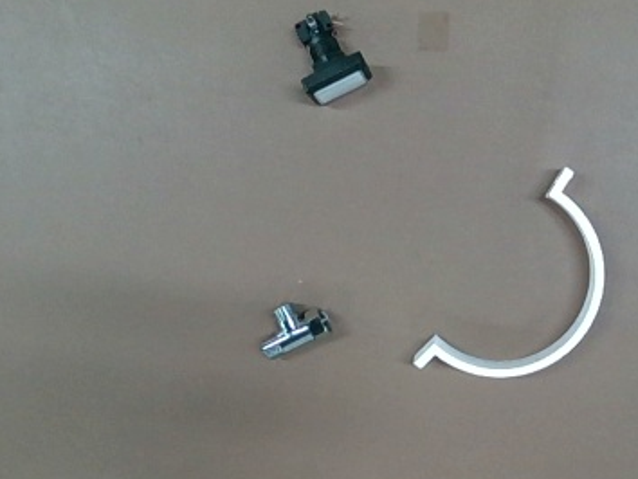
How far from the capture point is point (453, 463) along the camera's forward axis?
0.57 m

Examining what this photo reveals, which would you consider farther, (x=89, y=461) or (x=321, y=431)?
(x=89, y=461)

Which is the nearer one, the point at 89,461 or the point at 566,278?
the point at 566,278

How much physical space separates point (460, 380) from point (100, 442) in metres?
0.33

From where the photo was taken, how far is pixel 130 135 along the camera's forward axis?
612mm

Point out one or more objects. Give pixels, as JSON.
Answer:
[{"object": "white C-shaped ring", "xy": [586, 314]}]

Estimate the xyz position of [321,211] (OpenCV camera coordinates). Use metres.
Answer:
(0.004, -0.022, 0.584)

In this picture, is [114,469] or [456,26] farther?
[114,469]

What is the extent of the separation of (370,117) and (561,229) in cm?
17.7

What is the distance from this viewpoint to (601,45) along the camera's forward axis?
21.12 inches

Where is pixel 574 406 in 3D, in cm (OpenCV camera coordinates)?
(21.1, 13.7, 55.0)

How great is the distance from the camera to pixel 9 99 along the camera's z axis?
630mm

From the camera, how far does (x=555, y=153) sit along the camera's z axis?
21.49 inches

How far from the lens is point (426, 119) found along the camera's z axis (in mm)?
565

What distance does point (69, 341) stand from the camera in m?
0.63

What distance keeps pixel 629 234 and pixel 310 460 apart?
0.33 m

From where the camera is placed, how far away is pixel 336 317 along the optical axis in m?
0.58

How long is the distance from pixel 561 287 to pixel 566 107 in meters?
0.14
